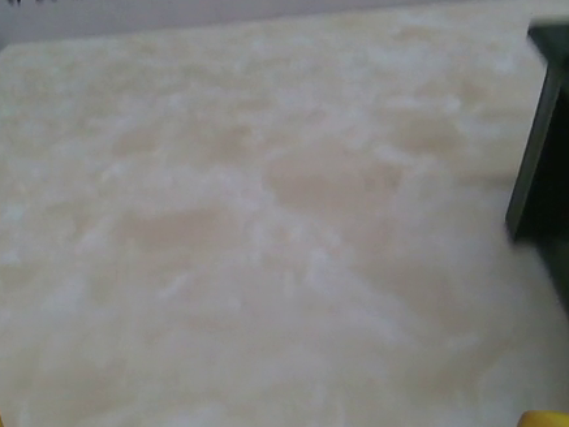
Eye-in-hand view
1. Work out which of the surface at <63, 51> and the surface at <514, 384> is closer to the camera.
the surface at <514, 384>
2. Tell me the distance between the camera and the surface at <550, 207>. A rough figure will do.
199 millimeters
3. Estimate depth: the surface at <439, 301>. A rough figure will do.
201 millimeters
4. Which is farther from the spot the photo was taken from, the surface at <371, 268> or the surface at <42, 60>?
the surface at <42, 60>
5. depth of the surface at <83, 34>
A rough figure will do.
465 millimeters
